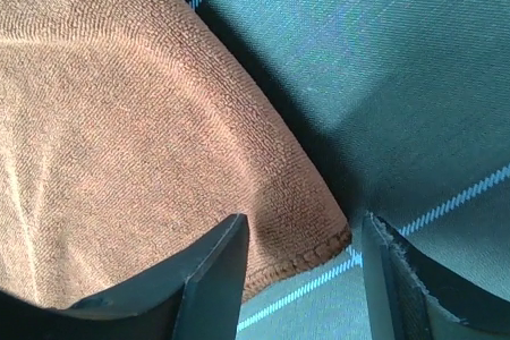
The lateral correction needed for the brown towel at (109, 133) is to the left.
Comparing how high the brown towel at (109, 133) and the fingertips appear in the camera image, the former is higher.
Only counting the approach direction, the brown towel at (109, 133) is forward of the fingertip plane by 0.047 meters.
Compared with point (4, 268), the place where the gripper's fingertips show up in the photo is higher.
